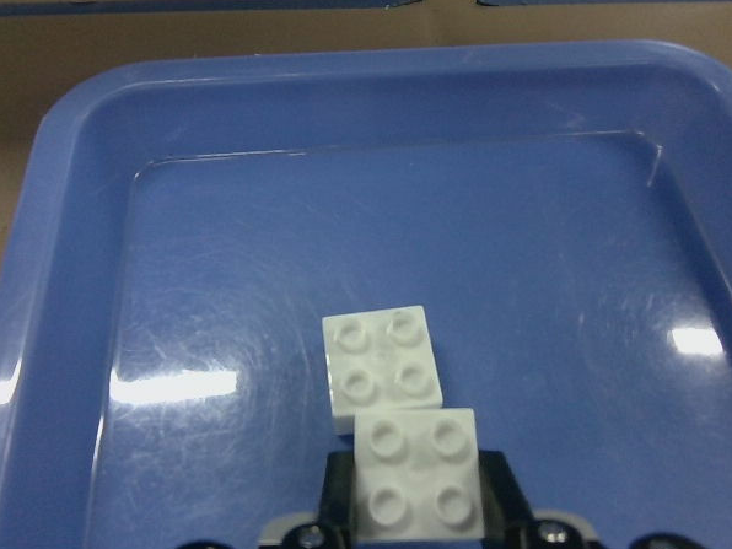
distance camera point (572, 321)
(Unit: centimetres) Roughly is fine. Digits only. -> 20
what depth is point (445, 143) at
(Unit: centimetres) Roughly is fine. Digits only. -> 24
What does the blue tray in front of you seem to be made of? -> It seems to be made of smooth, shiny plastic.
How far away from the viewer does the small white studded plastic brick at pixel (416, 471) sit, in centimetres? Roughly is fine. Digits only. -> 15
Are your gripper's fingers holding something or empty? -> Holding something
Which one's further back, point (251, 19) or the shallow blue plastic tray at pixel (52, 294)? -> point (251, 19)
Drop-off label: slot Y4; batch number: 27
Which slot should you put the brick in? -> Slot Y4
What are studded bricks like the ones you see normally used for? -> They are normally used as toys for building things by clicking them together.
